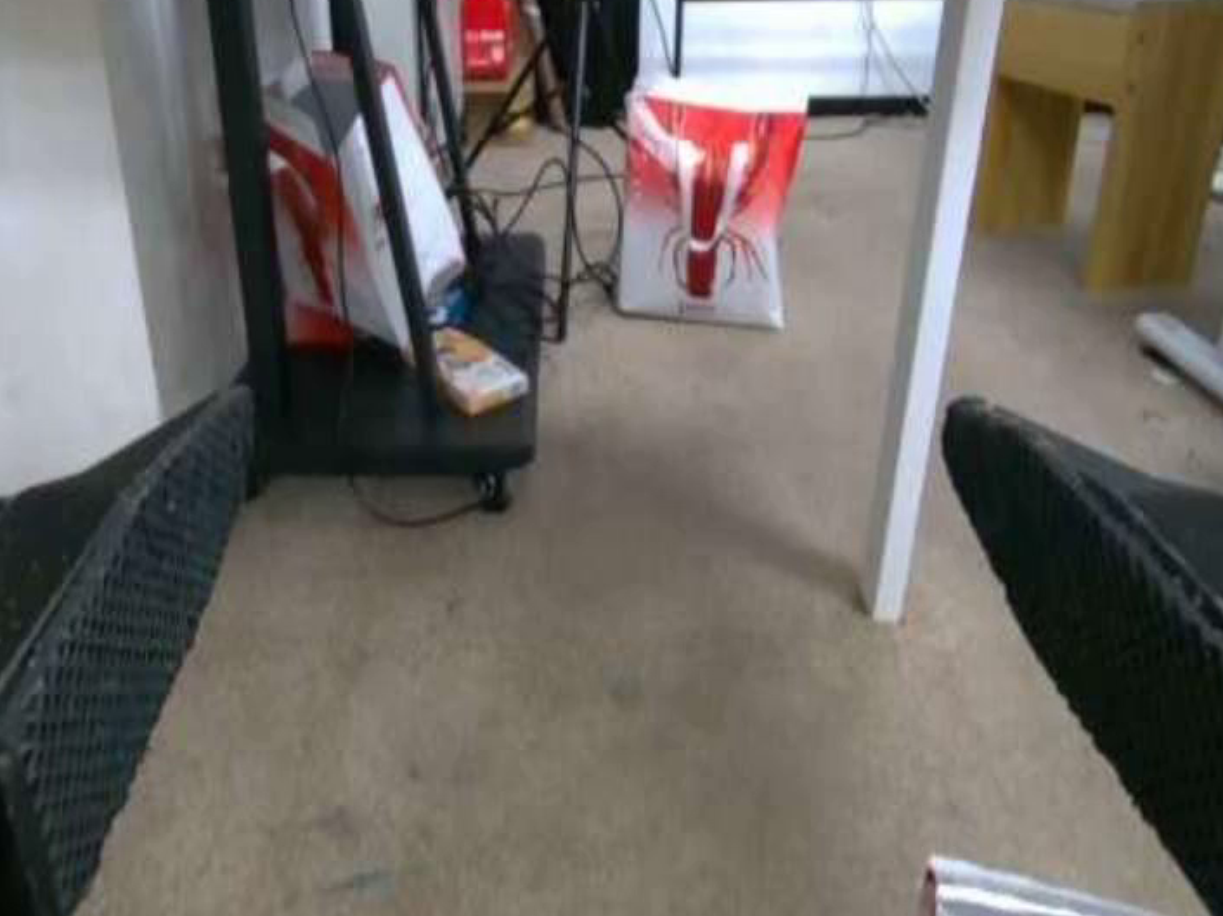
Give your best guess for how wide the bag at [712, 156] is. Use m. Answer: 0.26
